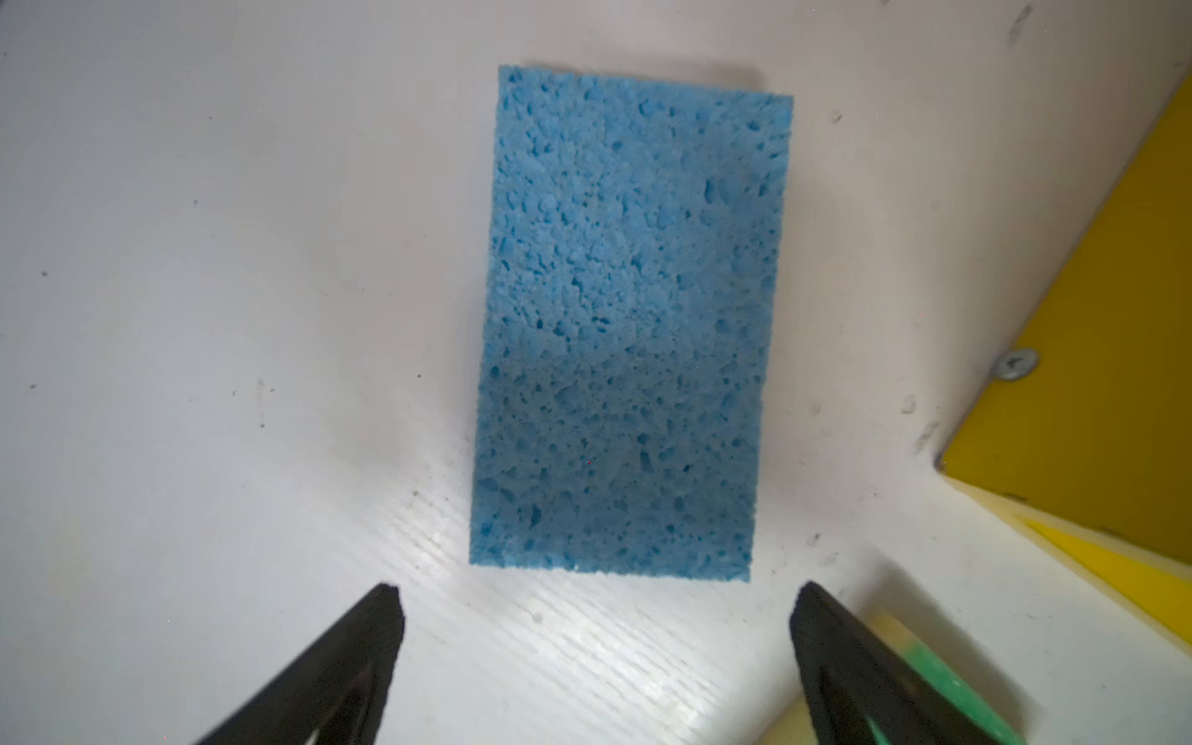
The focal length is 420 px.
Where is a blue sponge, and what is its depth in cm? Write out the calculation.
Pixel: (639, 174)
Endpoints: (486, 314), (769, 338)
Apparent size = √((769 − 486)² + (338 − 314)²) = 284 px
True size ≈ 7.1 cm
Depth = focal length × true size ÷ apparent size = 420 × 7.1 ÷ 284 = 10.5 cm
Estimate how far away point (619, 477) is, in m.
0.106
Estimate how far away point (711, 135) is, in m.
0.104
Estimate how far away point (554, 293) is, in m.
0.104
